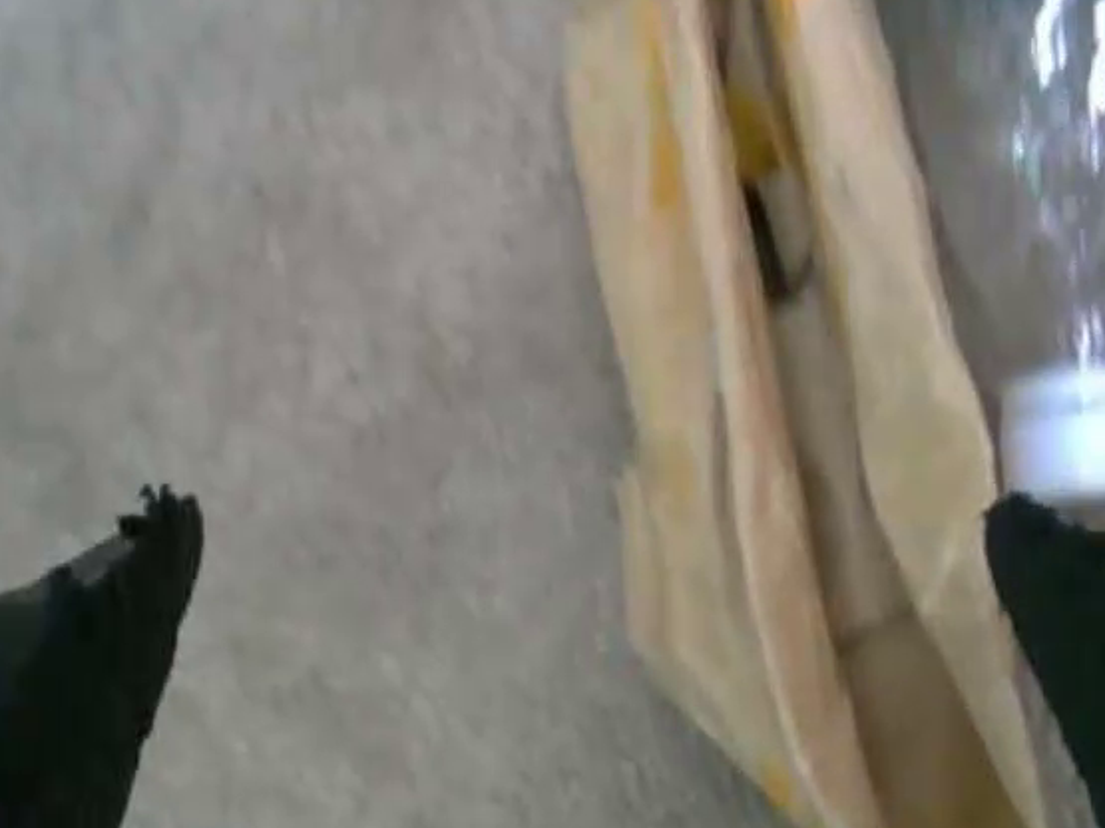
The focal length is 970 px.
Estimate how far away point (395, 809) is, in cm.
24.0
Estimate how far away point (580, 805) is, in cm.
22.9
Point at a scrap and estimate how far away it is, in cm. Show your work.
Location: (807, 472)
Edges: (630, 411), (965, 363)
Span in the image = sqrt((965 - 630)**2 + (411 - 363)**2) = 338 px
Real span ~ 7.1 cm
Depth = focal length * real span / span in the image = 970 * 7.1 / 338 = 20.4 cm
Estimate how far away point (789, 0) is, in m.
0.194
